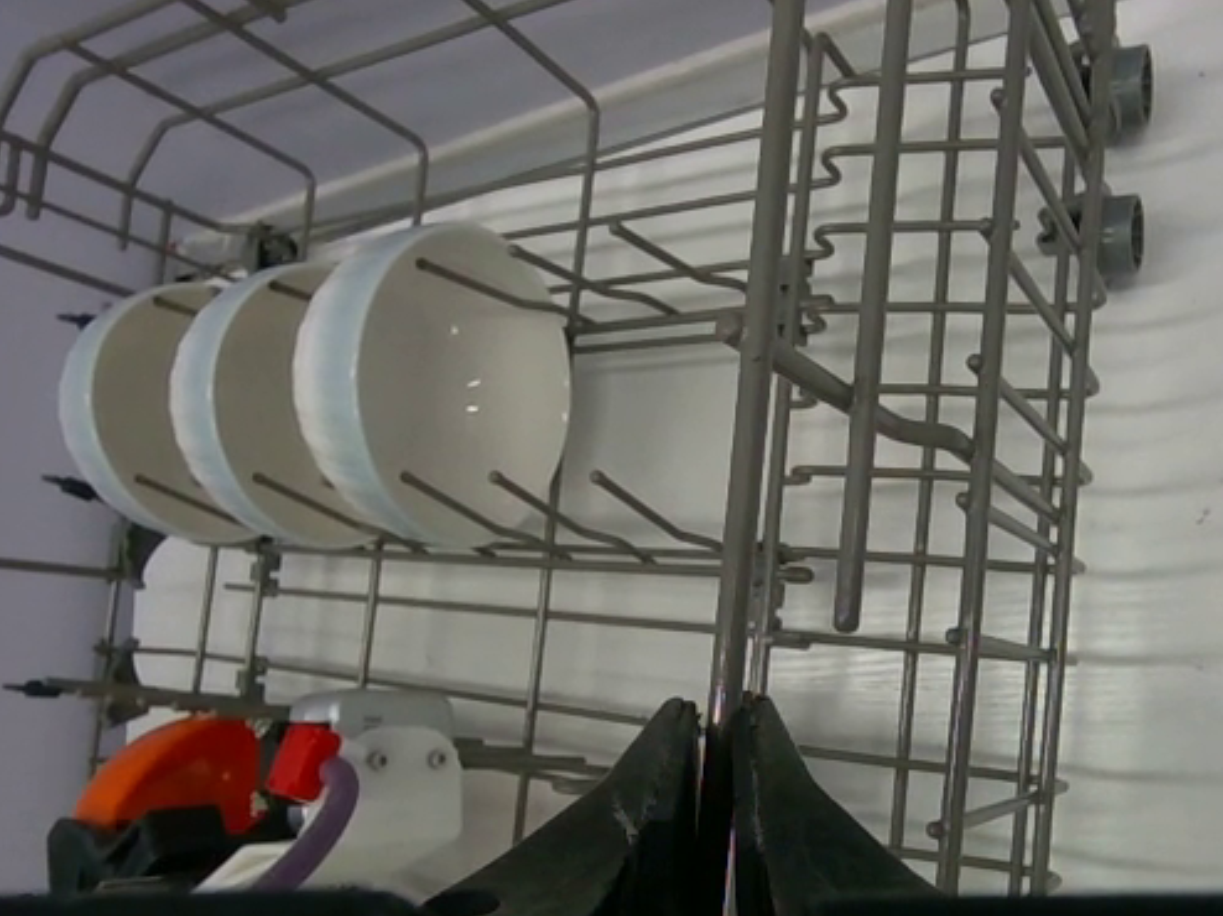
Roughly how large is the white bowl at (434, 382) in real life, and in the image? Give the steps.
Physical size ≈ 11.1 cm
Edges: (432, 226), (432, 543)
Size in pixels = 543 − 226 = 317 px
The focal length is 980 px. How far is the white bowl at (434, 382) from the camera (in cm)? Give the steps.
Depth = focal length × physical size / size in pixels = 980 × 11.1 / 317 = 34.3 cm
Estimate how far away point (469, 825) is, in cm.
44.0
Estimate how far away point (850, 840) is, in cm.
9.0
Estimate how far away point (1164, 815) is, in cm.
31.8
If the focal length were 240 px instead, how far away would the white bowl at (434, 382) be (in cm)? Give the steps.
Depth = focal length × physical size / size in pixels = 240 × 11.1 / 317 = 8.4 cm
